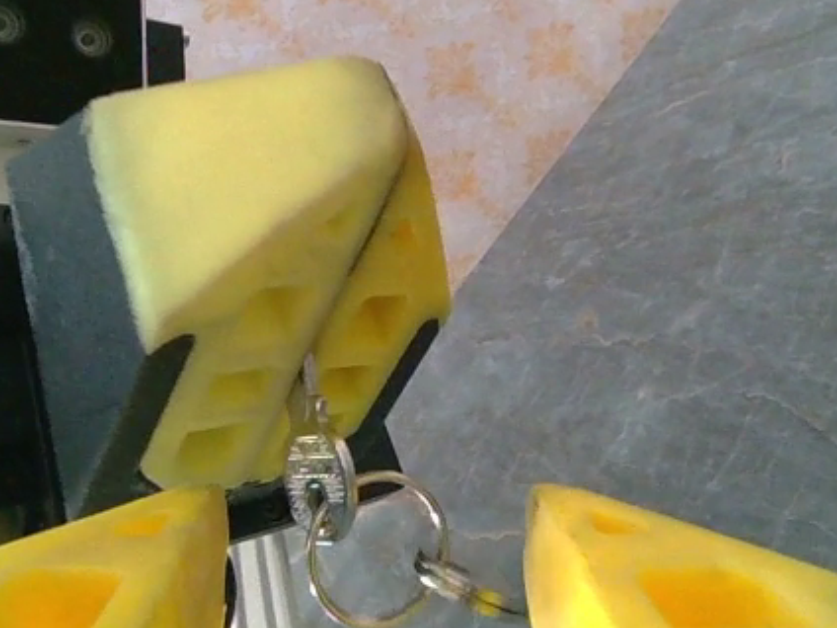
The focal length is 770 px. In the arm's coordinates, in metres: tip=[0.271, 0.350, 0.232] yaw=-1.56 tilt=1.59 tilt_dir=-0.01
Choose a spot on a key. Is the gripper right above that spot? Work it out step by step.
Key: pixel (316, 474)
Spot straight below the gripper: (378, 520)
Gap right in the picture ≈ -0.017 m
Gap up in the picture ≈ 0.023 m
Picture right, in the arm's axes = (cos(yaw), sin(yaw)) = (cos(-1.56), sin(-1.56)) = (0.011, -1.000)
Picture up, in the arm's axes = (-sin(yaw), cos(yaw)) = (1.000, 0.011)
Move = gap right * picture right + gap up * picture up = -0.017 * (0.011, -1.000) + 0.023 * (1.000, 0.011) = (0.023, 0.017) m
Target = tip + move = (0.271, 0.350) + (0.023, 0.017) = (0.294, 0.367) m
Length of the move = sqrt(0.023^2 + 0.017^2) = 0.029 m
Lined up (within 0.02 m)? 0.029 >= 0.02, so no
